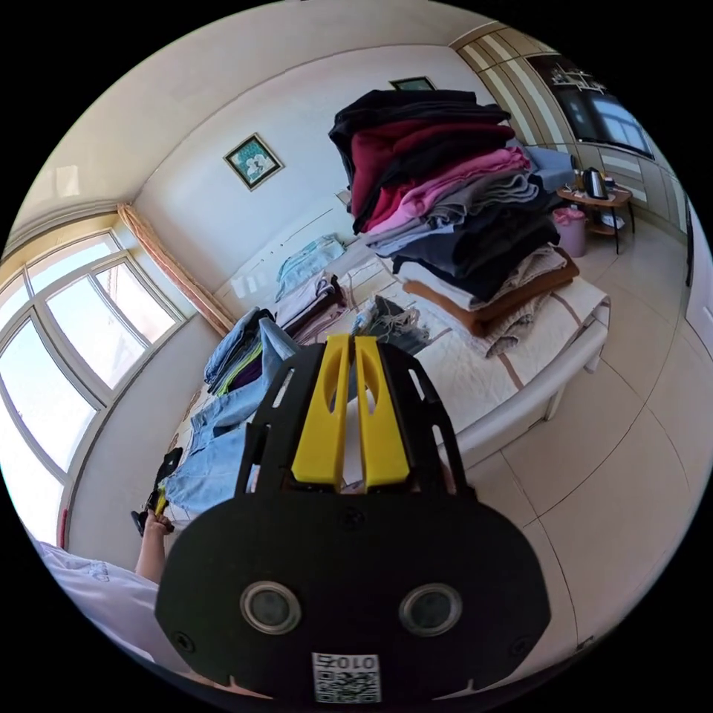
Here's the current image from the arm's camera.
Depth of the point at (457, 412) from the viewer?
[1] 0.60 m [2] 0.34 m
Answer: [2]
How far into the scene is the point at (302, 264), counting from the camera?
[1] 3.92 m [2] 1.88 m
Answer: [2]
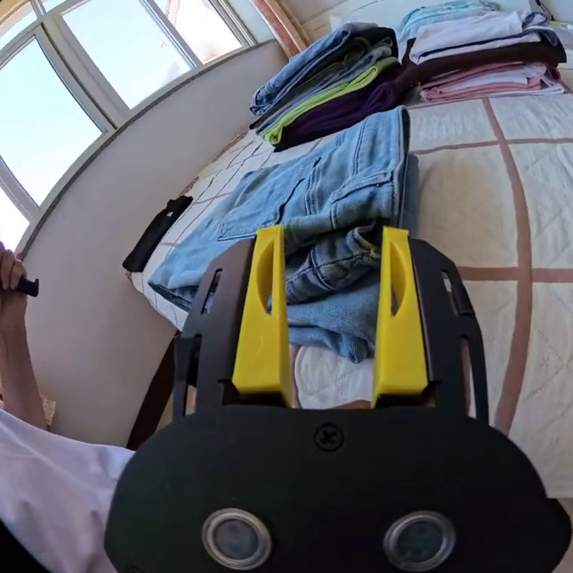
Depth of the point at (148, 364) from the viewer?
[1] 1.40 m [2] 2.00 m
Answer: [1]
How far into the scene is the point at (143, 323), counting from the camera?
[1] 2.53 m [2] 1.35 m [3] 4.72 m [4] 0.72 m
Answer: [2]
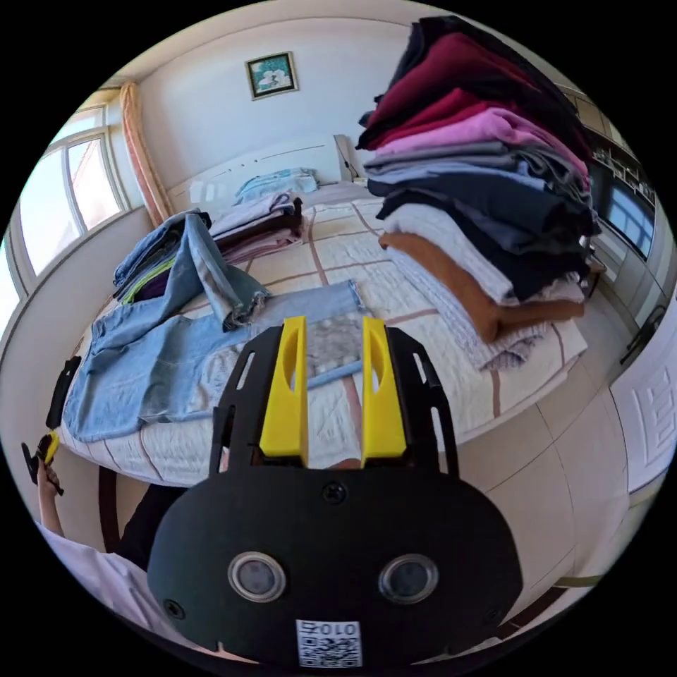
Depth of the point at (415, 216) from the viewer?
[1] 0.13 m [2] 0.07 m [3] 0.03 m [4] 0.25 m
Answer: [4]
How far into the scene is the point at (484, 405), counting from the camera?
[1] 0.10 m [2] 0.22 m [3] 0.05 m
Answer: [2]
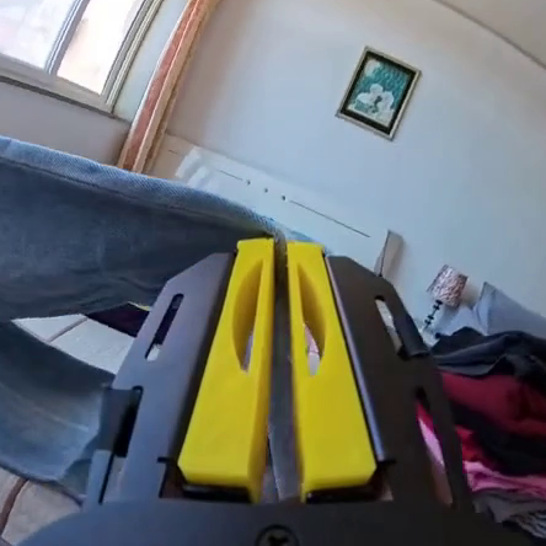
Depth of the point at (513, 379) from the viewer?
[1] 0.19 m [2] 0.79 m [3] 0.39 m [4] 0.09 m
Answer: [3]
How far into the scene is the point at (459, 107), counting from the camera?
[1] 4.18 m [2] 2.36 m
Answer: [2]
